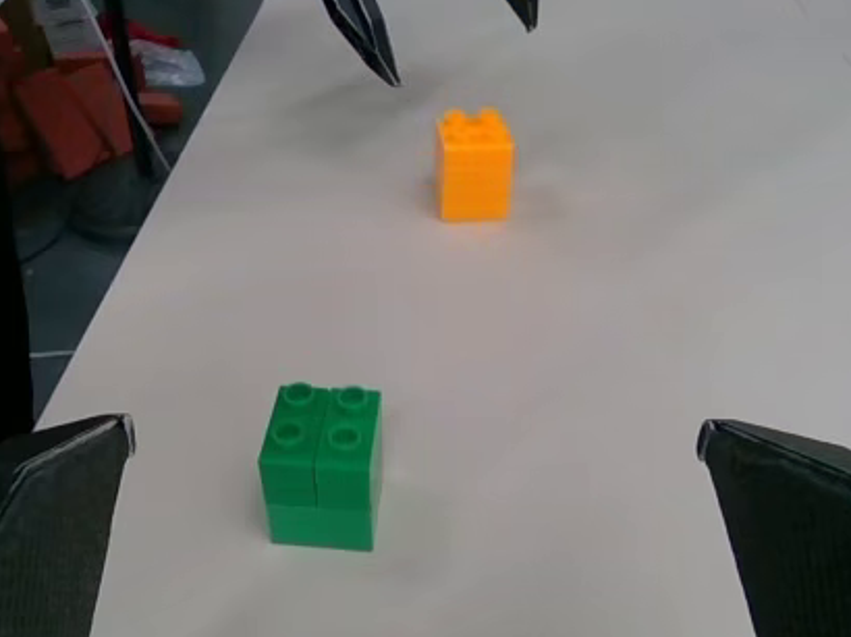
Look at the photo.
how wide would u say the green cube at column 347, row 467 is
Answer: 1.6 cm
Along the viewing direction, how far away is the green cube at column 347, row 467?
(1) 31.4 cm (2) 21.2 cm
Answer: 2
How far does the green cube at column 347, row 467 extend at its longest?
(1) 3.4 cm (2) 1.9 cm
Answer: 1
